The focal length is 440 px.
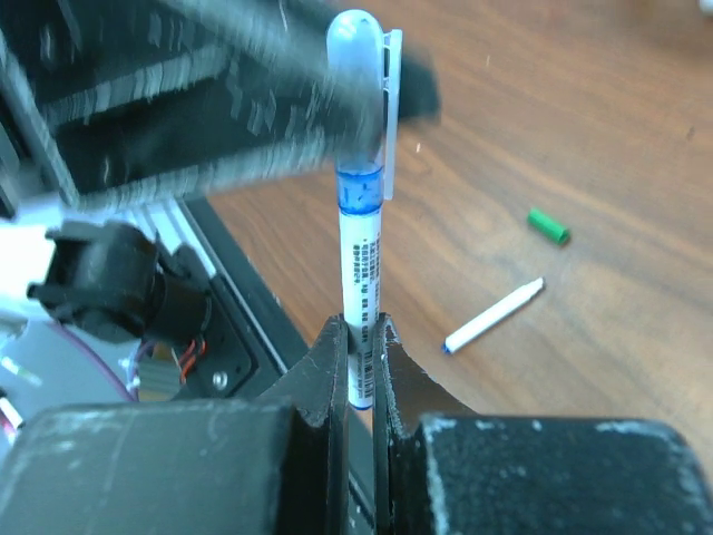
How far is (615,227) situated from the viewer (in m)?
0.295

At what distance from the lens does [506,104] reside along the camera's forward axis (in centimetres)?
37.3

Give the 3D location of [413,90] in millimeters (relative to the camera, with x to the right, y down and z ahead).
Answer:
(10, -39, 92)

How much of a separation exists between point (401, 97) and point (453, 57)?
1.248 feet

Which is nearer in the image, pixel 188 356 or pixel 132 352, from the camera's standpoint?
pixel 188 356

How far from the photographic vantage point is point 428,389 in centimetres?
8.8

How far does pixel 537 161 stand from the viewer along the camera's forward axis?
340 millimetres

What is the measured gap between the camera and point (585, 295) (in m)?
0.289

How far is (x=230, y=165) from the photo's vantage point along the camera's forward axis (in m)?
0.093

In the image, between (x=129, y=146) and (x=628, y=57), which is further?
(x=628, y=57)

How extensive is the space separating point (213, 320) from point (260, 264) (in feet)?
0.234

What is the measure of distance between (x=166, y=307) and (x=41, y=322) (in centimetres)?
34.1

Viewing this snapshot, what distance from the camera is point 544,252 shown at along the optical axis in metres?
0.312

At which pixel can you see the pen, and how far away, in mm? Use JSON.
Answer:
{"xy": [362, 269], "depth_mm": 121}

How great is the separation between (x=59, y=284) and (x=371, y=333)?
0.293m

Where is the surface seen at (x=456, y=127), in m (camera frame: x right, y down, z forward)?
(0.081, -0.131, 0.389)

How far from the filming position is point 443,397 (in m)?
0.084

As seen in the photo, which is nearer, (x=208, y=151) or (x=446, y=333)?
(x=208, y=151)

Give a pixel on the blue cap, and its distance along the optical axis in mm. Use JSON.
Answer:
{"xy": [355, 47], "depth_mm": 81}
